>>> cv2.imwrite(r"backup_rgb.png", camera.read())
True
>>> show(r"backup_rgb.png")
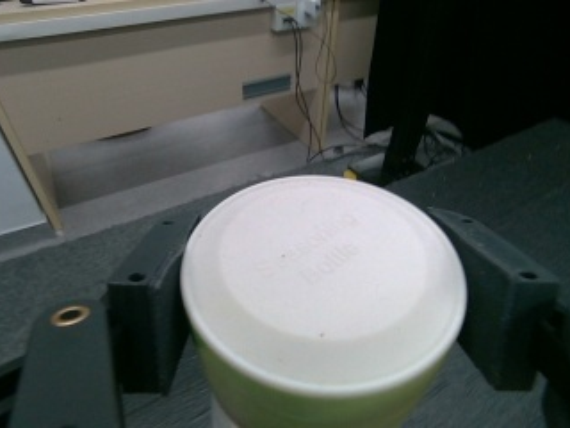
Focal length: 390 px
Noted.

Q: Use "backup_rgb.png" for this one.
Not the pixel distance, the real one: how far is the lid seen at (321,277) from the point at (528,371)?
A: approximately 0.04 m
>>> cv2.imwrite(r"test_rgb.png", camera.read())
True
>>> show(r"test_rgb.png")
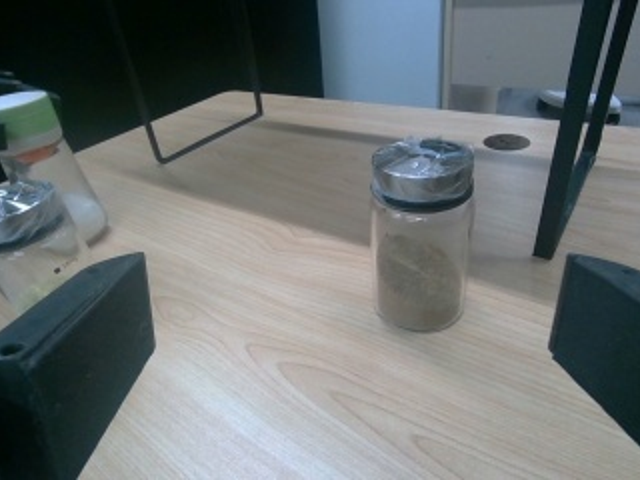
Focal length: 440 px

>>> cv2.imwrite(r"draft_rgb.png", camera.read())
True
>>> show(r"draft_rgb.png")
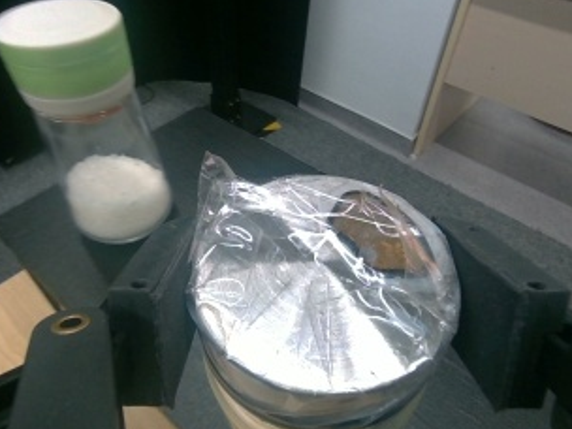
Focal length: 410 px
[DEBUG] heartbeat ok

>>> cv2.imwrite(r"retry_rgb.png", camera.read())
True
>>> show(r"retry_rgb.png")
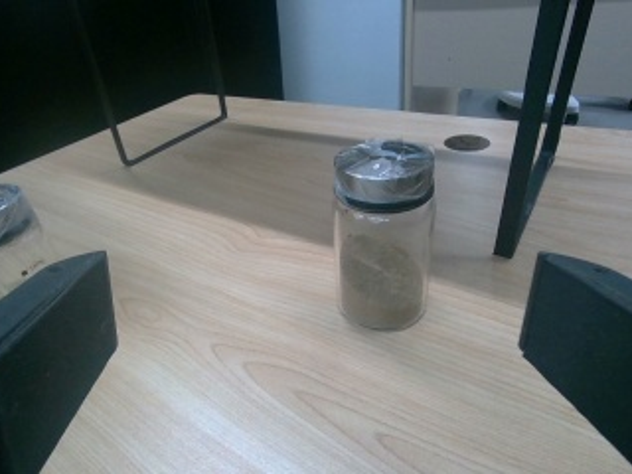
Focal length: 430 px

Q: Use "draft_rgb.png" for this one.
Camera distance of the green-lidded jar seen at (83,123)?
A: approximately 0.20 m
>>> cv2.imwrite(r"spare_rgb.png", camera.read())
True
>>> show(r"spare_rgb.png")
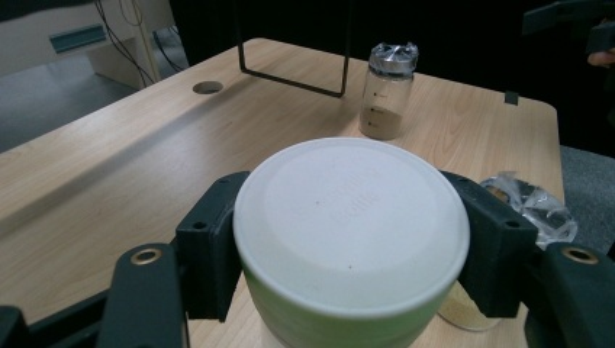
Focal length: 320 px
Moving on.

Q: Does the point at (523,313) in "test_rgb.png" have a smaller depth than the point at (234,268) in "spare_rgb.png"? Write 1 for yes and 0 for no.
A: 0
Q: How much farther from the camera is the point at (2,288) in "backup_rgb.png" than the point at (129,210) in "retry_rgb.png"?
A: 0.81 m
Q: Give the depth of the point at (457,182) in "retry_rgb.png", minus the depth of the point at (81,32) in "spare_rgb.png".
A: -0.86 m
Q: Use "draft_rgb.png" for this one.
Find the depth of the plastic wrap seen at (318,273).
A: approximately 0.08 m
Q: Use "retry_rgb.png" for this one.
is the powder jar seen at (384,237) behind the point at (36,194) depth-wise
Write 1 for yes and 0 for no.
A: 0
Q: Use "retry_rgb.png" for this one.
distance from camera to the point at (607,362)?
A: approximately 0.08 m
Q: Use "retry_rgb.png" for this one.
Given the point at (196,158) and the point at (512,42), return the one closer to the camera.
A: the point at (196,158)
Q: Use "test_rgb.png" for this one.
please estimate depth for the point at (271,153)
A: approximately 0.65 m
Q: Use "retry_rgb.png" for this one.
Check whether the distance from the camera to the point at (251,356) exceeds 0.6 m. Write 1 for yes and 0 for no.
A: 0
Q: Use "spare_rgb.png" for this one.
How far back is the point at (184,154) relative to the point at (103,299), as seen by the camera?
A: approximately 0.38 m
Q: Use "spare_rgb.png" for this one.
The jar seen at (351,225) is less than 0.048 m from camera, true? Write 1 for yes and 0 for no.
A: 0
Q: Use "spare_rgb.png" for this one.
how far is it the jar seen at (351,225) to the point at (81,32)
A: approximately 1.73 m
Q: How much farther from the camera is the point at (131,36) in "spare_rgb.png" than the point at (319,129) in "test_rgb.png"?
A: 0.81 m
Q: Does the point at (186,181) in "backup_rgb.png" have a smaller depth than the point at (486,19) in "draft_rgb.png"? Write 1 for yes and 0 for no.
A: 0
